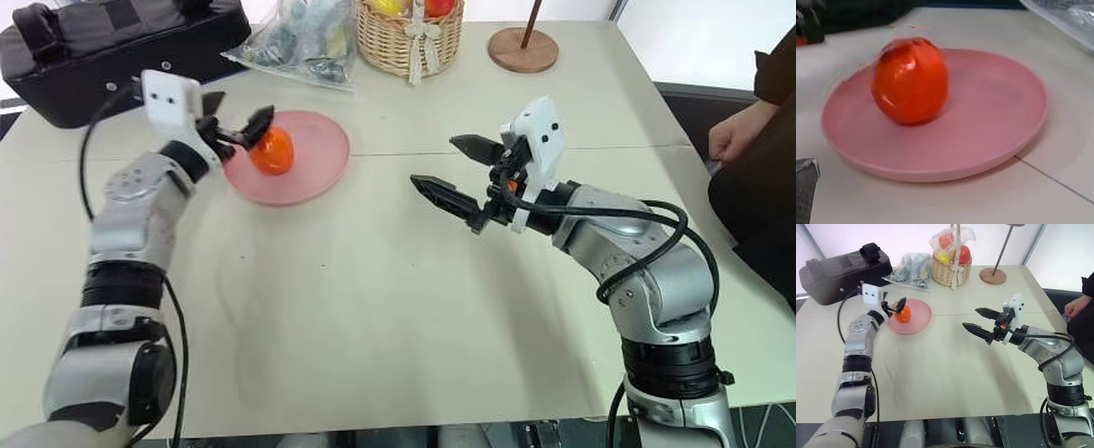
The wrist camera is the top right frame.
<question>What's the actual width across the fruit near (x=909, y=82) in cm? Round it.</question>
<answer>7</answer>
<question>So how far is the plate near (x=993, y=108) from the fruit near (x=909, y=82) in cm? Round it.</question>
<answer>9</answer>
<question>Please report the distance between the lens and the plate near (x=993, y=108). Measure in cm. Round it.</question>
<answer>41</answer>
